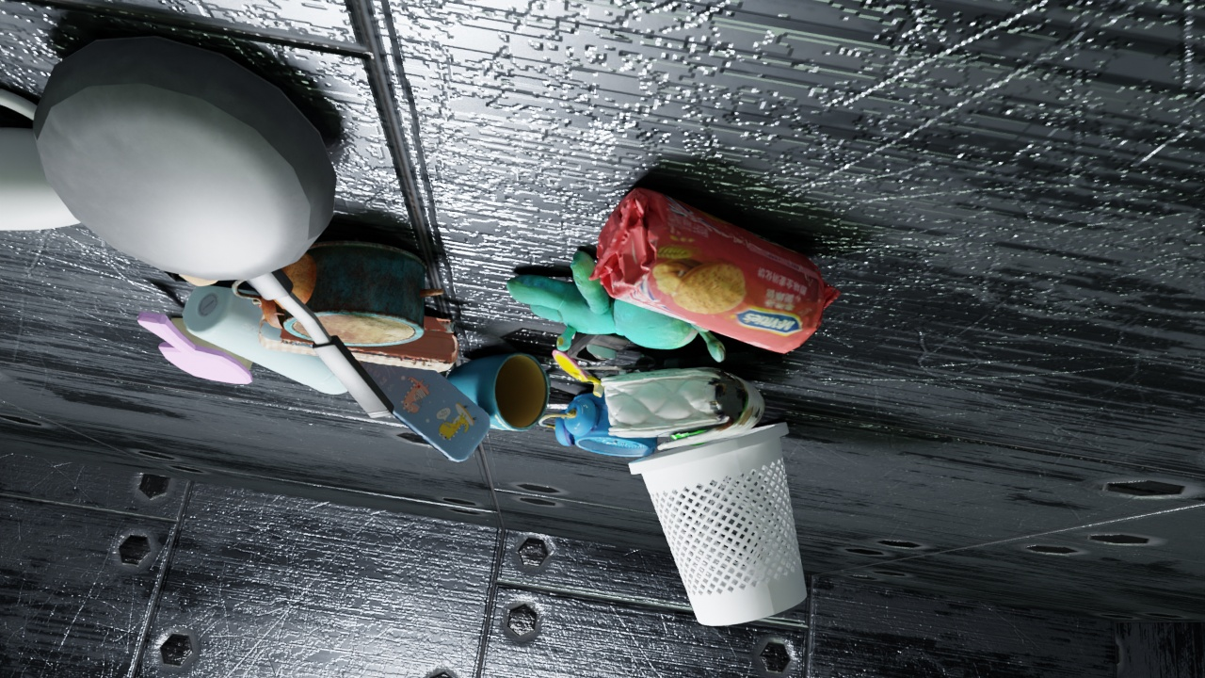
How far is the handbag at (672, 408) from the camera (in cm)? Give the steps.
Edges: (608, 419), (764, 400)
True size across the view ≈ 15.5 cm
Apparent size = √((764 − 608)² + (419 − 400)²) = 157 px
Focal length ≈ 860 px
Depth = focal length × true size / apparent size = 860 × 15.5 / 157 = 84.9 cm
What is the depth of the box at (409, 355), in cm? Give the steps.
Edges: (259, 334), (457, 361)
True size across the view ≈ 19.1 cm
Apparent size = √((457 − 259)² + (361 − 334)²) = 200 px
Depth = focal length × true size / apparent size = 860 × 19.1 / 200 = 82.1 cm
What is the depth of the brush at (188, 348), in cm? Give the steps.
Edges: (138, 315), (248, 384)
True size across the view ≈ 15.1 cm
Apparent size = √((248 − 138)² + (384 − 315)²) = 130 px
Depth = focal length × true size / apparent size = 860 × 15.1 / 130 = 99.9 cm
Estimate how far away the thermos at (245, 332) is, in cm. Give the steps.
Edges: (183, 308), (346, 389)
True size across the view ≈ 19.4 cm
Apparent size = √((346 − 183)² + (389 − 308)²) = 182 px
Depth = focal length × true size / apparent size = 860 × 19.4 / 182 = 91.7 cm
